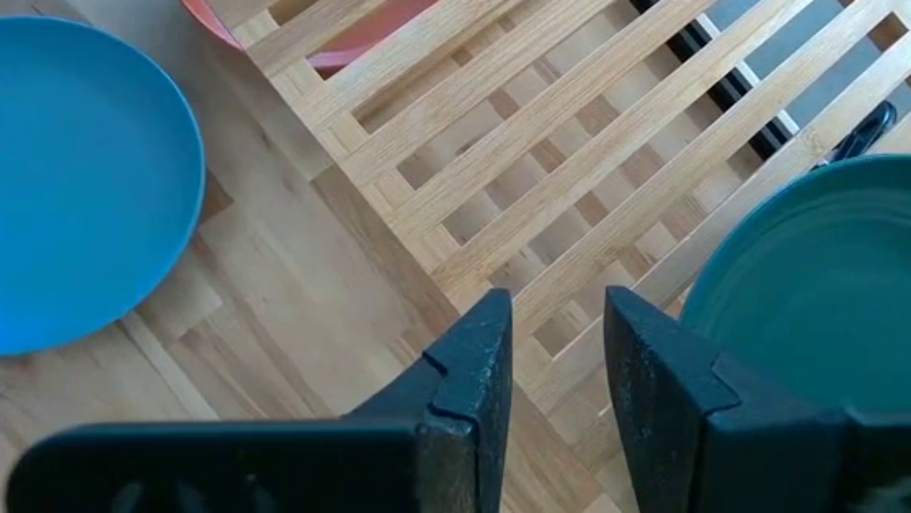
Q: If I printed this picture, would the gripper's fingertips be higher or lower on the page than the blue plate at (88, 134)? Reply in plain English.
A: The gripper's fingertips are lower in the picture.
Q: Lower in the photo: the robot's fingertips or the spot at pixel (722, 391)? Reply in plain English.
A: In the photo, the spot at pixel (722, 391) appears lower than the robot's fingertips.
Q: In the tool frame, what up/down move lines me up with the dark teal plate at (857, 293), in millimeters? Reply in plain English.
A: Move 38 mm down.
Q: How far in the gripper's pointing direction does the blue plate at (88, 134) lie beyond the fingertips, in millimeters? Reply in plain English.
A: 237 mm ahead.
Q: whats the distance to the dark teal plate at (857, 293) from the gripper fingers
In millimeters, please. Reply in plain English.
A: 146 mm in a straight line.
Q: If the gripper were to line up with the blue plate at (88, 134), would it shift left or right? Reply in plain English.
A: left
